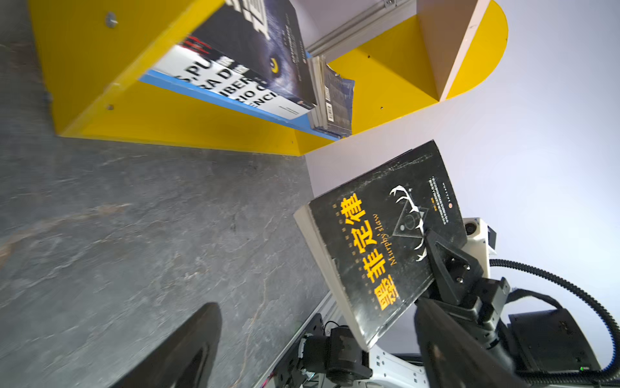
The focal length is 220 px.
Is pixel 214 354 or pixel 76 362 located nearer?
pixel 214 354

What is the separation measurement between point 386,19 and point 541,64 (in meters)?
0.408

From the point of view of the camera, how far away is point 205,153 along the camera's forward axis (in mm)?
379

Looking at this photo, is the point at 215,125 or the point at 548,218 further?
the point at 548,218

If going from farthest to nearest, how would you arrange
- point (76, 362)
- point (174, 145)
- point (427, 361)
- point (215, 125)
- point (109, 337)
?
point (215, 125) > point (174, 145) > point (109, 337) > point (76, 362) > point (427, 361)

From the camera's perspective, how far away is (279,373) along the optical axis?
0.403m

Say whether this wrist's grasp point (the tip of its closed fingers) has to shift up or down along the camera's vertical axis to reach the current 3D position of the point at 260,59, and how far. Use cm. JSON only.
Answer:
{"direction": "up", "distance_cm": 18.0}

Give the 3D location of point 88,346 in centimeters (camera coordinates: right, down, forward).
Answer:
(-21.8, 14.0, 21.0)

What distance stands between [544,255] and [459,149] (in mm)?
322

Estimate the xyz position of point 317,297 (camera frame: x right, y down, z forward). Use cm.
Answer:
(1.0, 26.9, 59.0)

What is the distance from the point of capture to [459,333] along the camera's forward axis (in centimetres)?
7.2

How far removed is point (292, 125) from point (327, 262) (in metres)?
0.252

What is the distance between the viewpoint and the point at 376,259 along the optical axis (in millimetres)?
230

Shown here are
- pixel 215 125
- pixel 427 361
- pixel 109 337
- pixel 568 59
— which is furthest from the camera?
pixel 568 59

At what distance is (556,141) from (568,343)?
51.4 cm

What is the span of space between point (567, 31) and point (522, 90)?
13.9 cm

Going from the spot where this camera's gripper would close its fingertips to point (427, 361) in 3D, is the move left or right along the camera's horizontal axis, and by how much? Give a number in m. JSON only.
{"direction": "right", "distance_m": 0.045}

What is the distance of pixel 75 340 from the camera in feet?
0.667

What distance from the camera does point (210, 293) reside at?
0.327m

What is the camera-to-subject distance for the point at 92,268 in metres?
0.224

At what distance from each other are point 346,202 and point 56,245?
281 mm

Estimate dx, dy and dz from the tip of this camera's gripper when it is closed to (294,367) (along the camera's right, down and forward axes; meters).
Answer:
(-0.037, 0.282, 0.344)

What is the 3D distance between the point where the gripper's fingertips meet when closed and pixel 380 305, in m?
0.157

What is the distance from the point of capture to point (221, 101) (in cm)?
24.8

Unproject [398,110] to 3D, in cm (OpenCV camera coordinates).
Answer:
(21.1, -18.6, 53.9)

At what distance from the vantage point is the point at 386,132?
69.0 centimetres

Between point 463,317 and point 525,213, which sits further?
point 525,213
